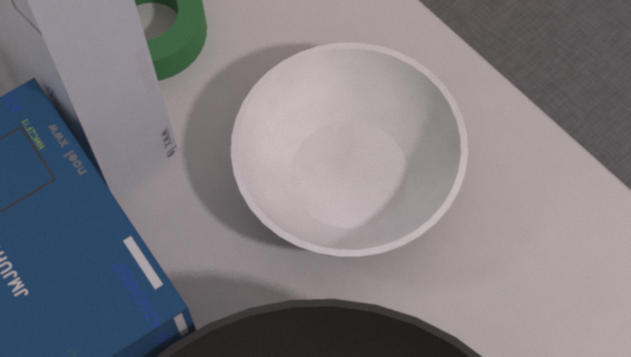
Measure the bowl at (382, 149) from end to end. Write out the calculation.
Actual span ~ 10.1 cm
Opposite edges: (231, 149), (467, 149)
Span in pixels = 467 - 231 = 236 px
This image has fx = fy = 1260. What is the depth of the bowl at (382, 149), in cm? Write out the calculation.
Distance = focal length * actual span / span in pixels = 1260 * 10.1 / 236 = 53.9 cm
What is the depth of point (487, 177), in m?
0.570
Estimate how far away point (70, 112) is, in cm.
49.7
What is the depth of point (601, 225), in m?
0.560
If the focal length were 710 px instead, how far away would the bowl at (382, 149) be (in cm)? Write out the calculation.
Distance = focal length * actual span / span in pixels = 710 * 10.1 / 236 = 30.4 cm
